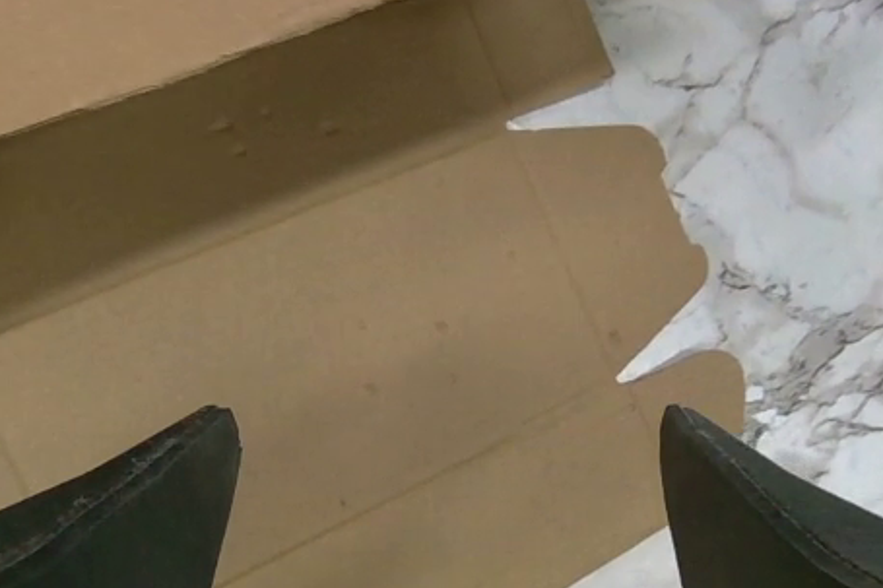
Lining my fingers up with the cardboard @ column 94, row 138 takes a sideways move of 103 millimeters left.
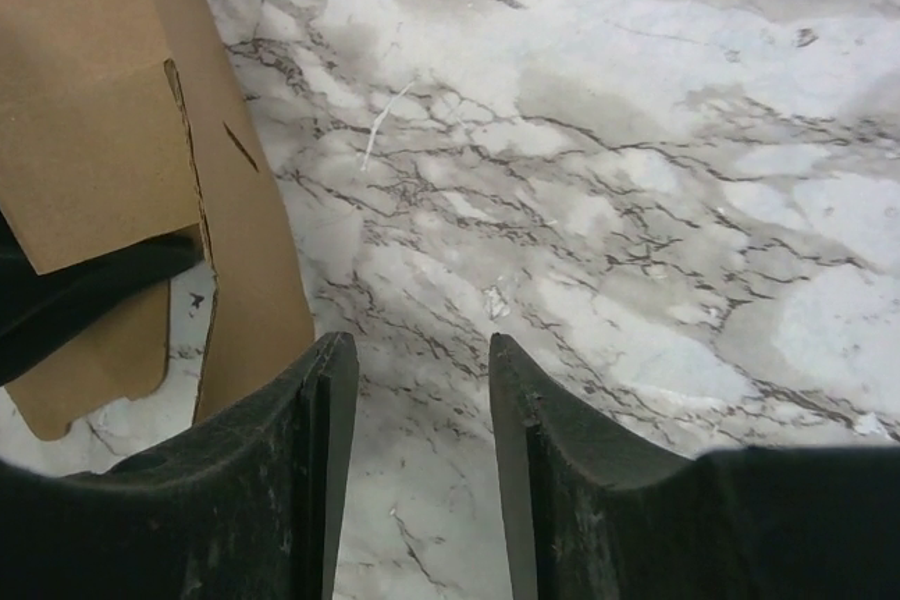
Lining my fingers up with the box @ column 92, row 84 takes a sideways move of 77 millimeters left.
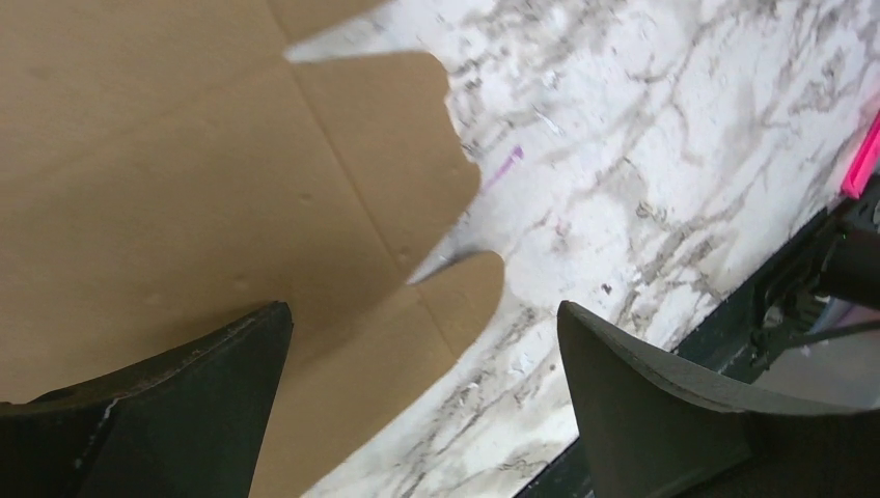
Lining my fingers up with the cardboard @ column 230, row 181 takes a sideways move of 57 millimeters left.
